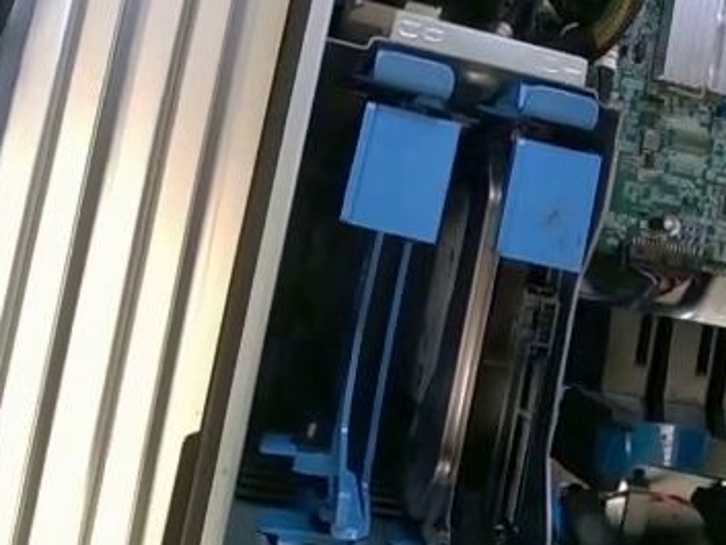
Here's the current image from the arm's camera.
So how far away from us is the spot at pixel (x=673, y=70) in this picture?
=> That's 30.2 centimeters.
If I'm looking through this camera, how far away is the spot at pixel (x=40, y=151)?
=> It's roughly 31.6 centimeters from the lens.
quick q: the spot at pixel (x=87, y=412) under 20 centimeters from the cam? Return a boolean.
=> false
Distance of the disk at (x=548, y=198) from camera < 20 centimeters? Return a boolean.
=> true
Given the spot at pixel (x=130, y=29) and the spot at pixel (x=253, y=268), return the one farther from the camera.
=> The spot at pixel (x=130, y=29) is further away.
